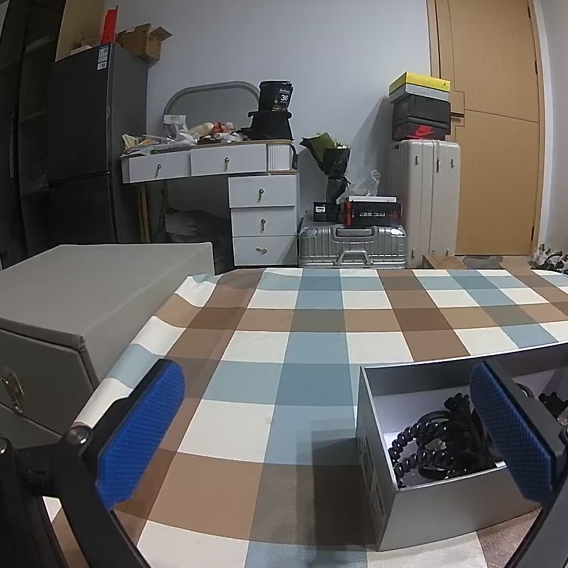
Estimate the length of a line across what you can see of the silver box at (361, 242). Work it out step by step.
Actual size ≈ 46.7 cm
Edge pixels: (298, 241), (405, 243)
Size in pixels = √((405 − 298)² + (243 − 241)²) = 107 px
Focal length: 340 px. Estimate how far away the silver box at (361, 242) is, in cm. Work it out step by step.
Distance from the camera = focal length × actual size / size in pixels = 340 × 46.7 / 107 = 148.4 cm
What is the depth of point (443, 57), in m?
1.817
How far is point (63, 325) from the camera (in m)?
0.264
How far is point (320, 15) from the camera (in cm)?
171.2
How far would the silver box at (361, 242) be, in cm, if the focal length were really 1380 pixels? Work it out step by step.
Distance from the camera = focal length × actual size / size in pixels = 1380 × 46.7 / 107 = 602.3 cm
